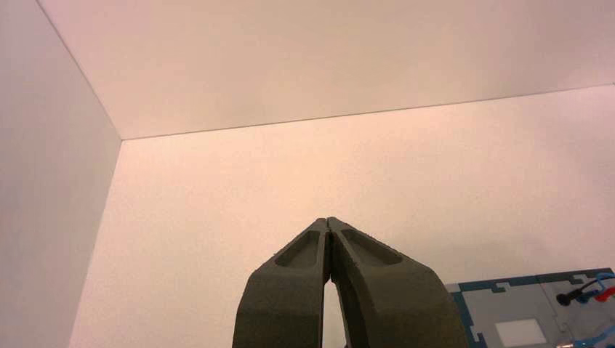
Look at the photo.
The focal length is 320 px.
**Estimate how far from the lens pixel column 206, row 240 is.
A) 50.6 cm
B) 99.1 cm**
A

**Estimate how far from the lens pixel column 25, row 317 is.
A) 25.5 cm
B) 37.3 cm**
B

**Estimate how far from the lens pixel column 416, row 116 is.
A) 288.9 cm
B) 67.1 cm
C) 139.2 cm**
B

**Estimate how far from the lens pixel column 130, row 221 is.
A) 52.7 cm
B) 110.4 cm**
A

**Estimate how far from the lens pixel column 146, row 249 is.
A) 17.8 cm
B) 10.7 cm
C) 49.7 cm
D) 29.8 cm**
C

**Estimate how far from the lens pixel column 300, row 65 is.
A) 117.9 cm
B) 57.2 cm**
B

